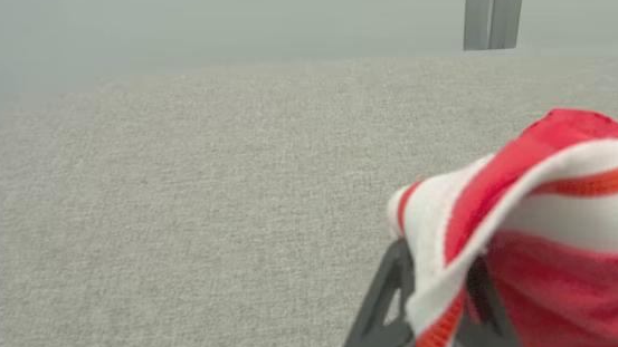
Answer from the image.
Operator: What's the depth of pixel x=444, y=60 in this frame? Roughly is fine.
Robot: The depth is 16 inches.
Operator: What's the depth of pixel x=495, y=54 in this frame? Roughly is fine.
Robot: The depth is 16 inches.
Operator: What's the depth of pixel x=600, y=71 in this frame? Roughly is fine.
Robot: The depth is 14 inches.
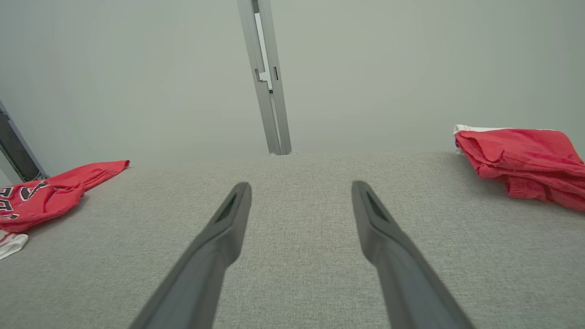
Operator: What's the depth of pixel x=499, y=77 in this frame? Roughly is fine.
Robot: The depth is 25 inches.
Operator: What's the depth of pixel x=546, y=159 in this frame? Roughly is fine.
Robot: The depth is 11 inches.
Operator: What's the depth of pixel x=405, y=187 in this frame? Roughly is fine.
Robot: The depth is 13 inches.
